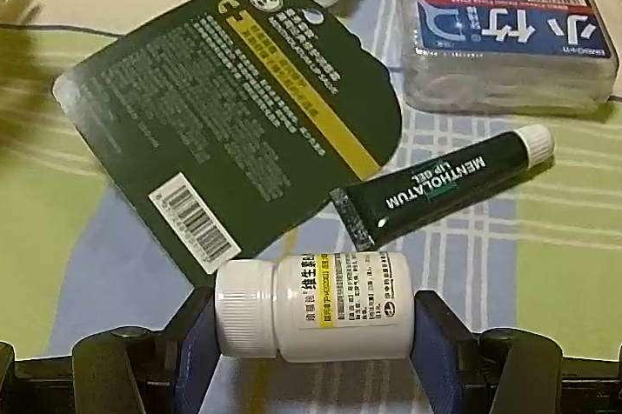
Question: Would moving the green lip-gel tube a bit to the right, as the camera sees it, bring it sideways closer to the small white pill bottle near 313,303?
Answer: no

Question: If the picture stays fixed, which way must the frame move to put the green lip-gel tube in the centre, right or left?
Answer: right

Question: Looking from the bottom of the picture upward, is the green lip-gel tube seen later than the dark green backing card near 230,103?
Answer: no

